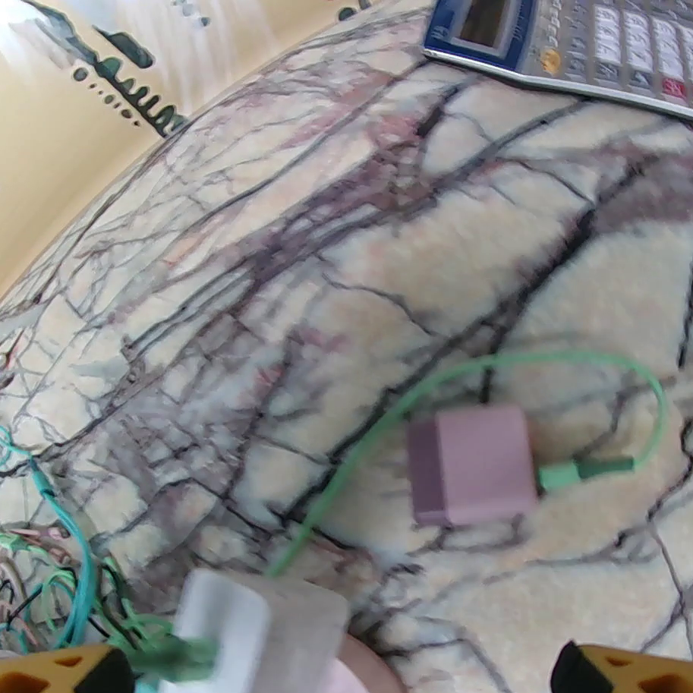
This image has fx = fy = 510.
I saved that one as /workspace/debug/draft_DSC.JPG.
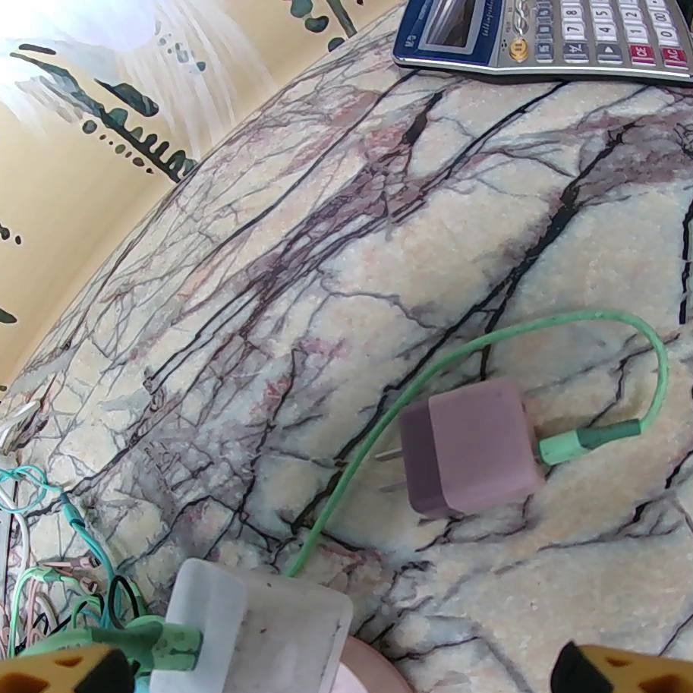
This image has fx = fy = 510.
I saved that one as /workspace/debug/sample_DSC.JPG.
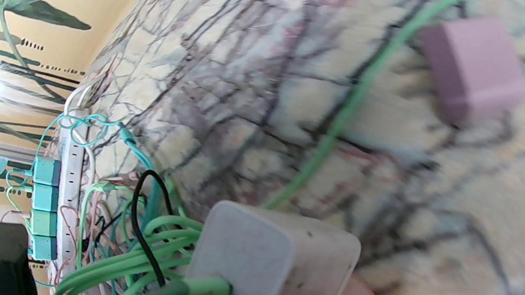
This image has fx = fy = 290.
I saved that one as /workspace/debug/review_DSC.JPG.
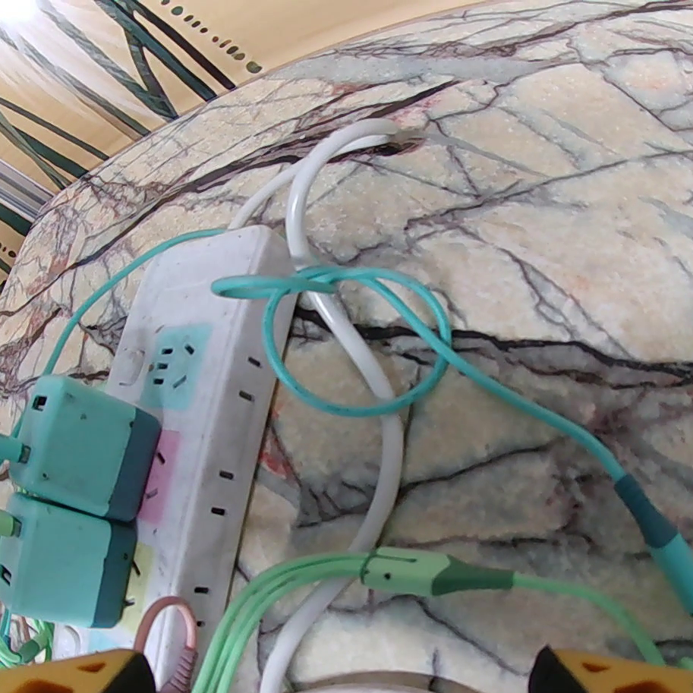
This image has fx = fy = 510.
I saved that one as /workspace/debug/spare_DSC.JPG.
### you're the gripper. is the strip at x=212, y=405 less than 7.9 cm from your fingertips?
no

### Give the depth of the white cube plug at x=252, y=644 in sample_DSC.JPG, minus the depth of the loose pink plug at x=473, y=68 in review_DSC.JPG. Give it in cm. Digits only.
4.7

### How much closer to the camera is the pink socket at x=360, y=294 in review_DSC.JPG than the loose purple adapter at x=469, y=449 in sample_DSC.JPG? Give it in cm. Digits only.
5.1

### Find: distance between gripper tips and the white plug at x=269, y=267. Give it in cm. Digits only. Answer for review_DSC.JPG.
2.4

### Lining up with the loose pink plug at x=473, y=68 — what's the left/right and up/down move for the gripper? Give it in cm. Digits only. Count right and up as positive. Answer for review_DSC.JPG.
(8.6, 7.5)

